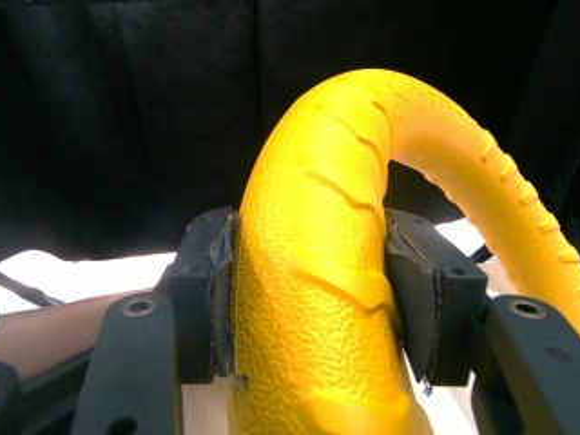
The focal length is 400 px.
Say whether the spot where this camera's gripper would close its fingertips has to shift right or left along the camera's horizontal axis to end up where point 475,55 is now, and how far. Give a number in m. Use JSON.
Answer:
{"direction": "right", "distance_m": 0.570}

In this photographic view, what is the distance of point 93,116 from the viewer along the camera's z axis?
1.167 meters

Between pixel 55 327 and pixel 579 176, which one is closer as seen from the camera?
pixel 55 327

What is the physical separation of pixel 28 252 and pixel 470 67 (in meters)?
1.733

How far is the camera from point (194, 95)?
3.879 feet

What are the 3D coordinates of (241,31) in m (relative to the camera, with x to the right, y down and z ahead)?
(-0.139, -0.535, 1.125)

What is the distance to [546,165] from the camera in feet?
4.593

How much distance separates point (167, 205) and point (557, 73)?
1320mm

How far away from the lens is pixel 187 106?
3.919 feet

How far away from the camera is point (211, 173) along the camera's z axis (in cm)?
133.6

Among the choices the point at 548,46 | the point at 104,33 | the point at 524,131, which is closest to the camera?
the point at 104,33

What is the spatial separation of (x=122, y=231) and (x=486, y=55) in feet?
4.434

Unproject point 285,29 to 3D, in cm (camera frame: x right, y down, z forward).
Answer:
(-1.4, -54.4, 113.9)

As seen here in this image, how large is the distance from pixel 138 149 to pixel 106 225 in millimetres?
342

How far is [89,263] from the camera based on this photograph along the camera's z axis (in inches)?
59.61

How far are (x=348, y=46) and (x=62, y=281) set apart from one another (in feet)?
4.244

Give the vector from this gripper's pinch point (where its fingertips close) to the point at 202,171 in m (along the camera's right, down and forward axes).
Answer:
(-0.303, -0.162, 1.210)

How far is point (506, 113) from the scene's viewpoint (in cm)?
132.0

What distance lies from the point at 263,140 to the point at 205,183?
250 mm

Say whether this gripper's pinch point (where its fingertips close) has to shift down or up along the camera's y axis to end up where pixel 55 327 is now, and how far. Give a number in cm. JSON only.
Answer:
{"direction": "down", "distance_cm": 12.0}

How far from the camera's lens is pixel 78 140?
1208mm

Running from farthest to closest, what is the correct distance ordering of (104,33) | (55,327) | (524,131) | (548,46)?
(524,131)
(548,46)
(104,33)
(55,327)

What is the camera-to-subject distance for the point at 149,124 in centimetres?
120.0

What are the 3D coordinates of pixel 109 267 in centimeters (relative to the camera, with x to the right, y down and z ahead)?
(-69.1, 19.1, 147.8)

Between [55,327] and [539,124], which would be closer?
[55,327]

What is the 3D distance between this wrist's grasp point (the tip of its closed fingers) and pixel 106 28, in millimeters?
1167

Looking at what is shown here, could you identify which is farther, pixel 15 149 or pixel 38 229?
pixel 38 229
